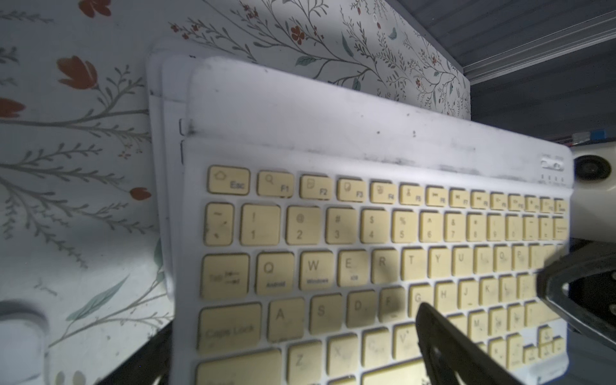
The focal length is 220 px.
The actual distance between the surface at (115, 44) and the surface at (138, 242) is close to 10.8 cm.
The straight-line distance between the surface at (467, 329) and the surface at (354, 272) is 7.4 cm.
Looking through the camera, the surface at (467, 329) is about 10.8 cm away.
The extra depth of the surface at (148, 195) over the surface at (354, 272) is 4.5 cm.
